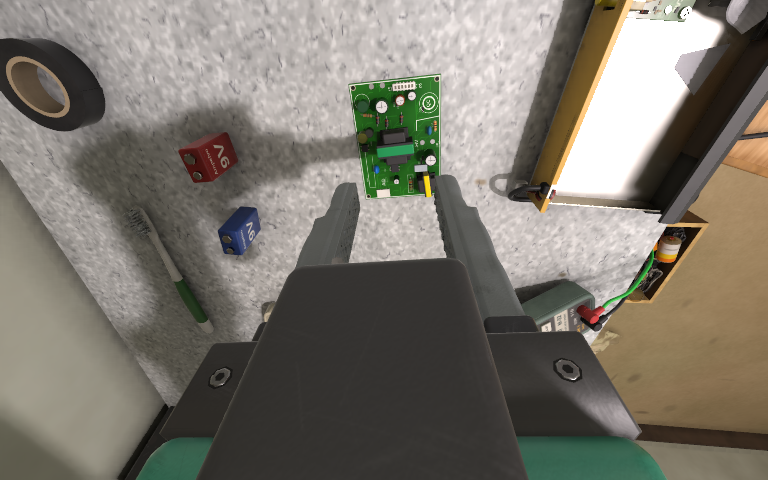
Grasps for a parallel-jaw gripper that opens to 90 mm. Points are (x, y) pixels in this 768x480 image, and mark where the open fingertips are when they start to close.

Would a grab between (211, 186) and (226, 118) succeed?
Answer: Yes

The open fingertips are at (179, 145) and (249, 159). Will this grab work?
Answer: Yes

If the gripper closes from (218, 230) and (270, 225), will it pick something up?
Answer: Yes

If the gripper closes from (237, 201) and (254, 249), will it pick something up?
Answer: Yes

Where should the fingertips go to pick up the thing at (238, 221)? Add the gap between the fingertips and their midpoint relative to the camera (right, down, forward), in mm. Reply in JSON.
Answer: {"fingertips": [[222, 220], [264, 232]], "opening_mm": 40, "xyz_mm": [-134, -13, 284]}

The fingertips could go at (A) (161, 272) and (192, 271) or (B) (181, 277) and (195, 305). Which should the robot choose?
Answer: A

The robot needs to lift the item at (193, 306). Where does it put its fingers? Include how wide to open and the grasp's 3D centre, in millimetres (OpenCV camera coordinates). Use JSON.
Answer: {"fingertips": [[166, 276], [192, 276]], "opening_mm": 32, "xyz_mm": [-238, 42, 347]}

